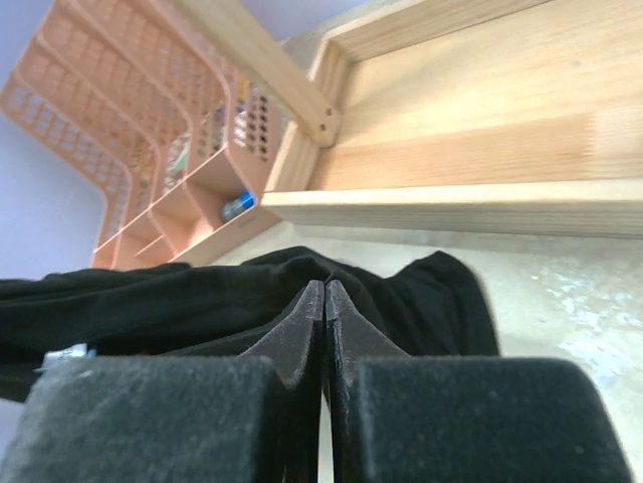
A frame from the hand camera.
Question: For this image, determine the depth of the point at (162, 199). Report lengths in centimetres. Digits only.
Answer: 52.5

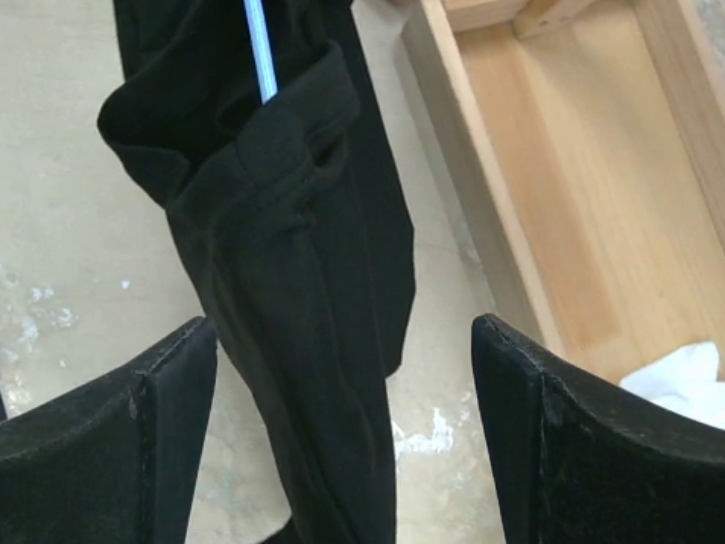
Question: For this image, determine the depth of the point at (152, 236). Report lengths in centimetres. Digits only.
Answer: 42.9

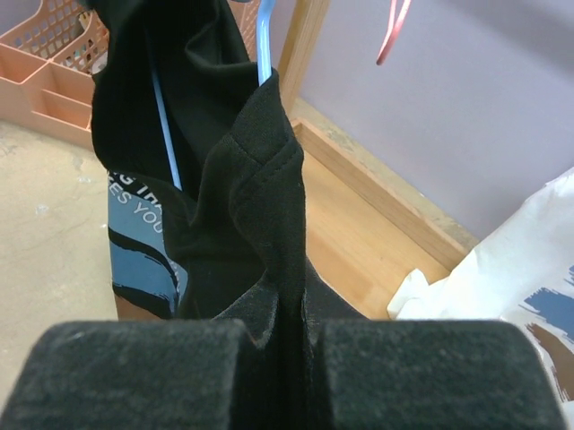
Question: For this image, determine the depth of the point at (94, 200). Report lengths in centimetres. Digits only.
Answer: 50.2

